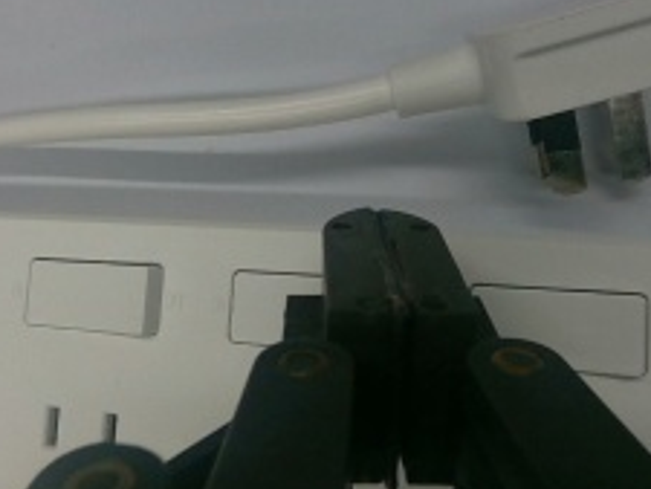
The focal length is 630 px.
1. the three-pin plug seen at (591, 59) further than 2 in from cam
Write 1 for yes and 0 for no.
1
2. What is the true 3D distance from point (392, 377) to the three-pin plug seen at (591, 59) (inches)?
From point (392, 377) to the three-pin plug seen at (591, 59) it is 2.5 in.
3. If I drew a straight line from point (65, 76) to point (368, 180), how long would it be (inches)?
The direct distance between point (65, 76) and point (368, 180) works out to 3.3 in.
